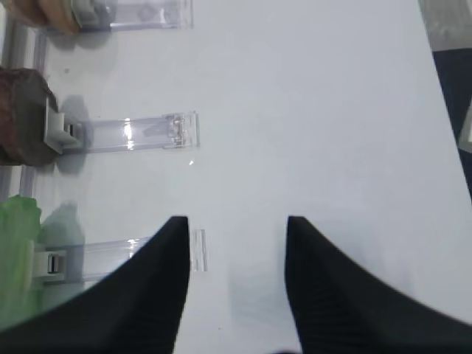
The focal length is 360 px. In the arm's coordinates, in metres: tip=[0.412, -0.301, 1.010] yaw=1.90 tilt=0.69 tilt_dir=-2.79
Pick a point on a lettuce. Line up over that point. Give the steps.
Lettuce: pixel (17, 243)
Spot straight below the gripper: (239, 268)
Gap right in the image: about -0.171 m
Gap up in the image: about 0.015 m
Image right, in the arm's axes = (cos(yaw), sin(yaw)) = (cos(1.90), sin(1.90)) = (-0.323, 0.946)
Image up, in the arm's axes = (-sin(yaw), cos(yaw)) = (-0.946, -0.323)
Move = gap right * image right + gap up * image up = -0.171 * (-0.323, 0.946) + 0.015 * (-0.946, -0.323) = (0.041, -0.167) m
Goal = tip + move = (0.412, -0.301) + (0.041, -0.167) = (0.453, -0.468) m
Length of the move = sqrt(0.041^2 + (-0.167)^2) = 0.172 m
Lined up to begin with (within 0.02 m)? 0.172 >= 0.02, so no
